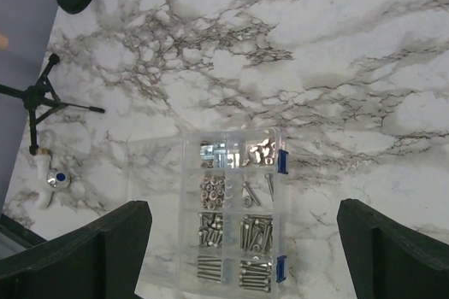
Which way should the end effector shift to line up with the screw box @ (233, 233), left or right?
Left
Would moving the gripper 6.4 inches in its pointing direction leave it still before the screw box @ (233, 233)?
No
